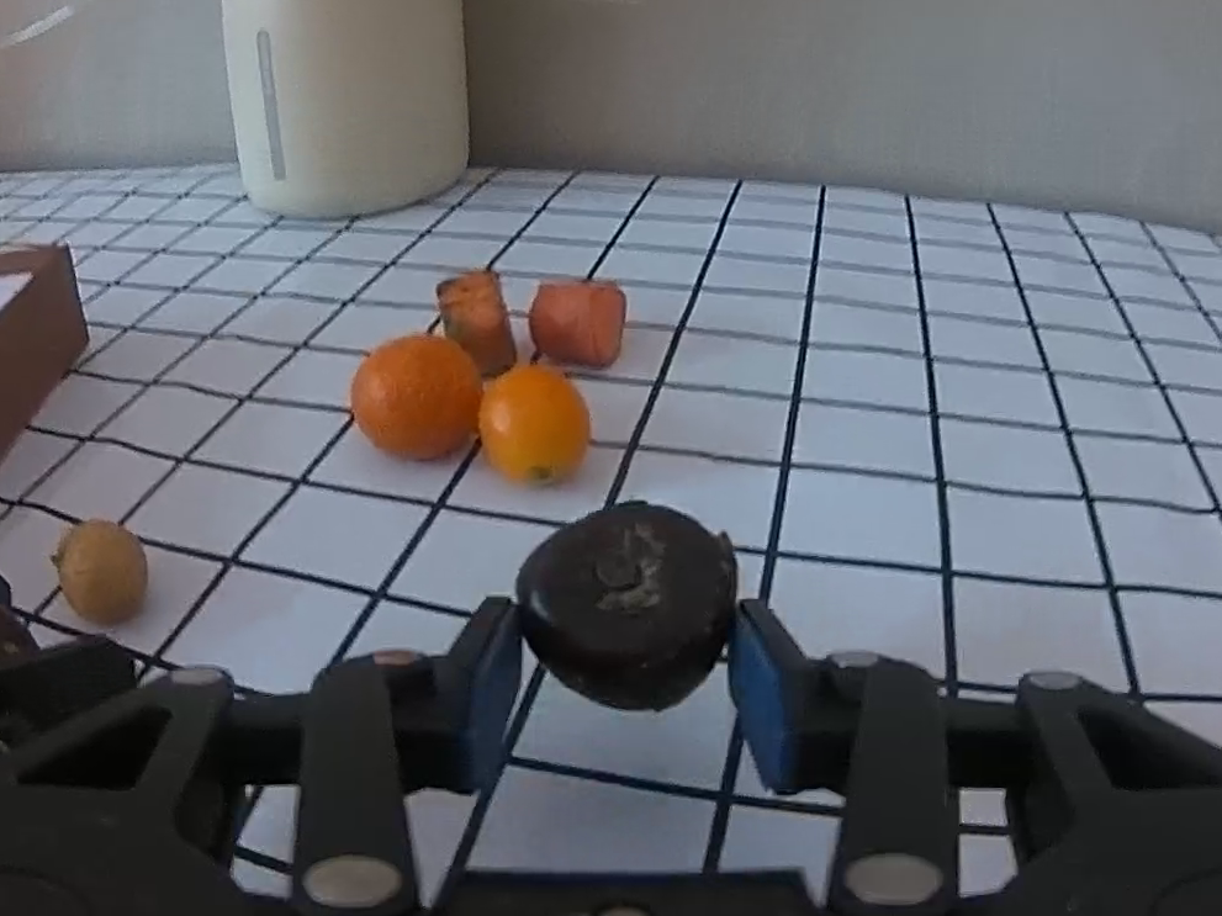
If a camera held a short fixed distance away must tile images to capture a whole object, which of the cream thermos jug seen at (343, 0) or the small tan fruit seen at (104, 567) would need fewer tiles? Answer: the small tan fruit
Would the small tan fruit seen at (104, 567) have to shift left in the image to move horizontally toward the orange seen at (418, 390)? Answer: no
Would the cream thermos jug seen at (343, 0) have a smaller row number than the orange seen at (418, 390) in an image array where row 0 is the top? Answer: yes
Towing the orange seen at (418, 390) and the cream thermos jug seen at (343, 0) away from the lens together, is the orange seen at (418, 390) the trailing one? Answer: yes
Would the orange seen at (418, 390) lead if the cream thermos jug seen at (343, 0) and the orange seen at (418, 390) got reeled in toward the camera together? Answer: yes
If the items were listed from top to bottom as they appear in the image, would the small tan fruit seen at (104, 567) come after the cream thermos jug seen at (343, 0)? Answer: yes
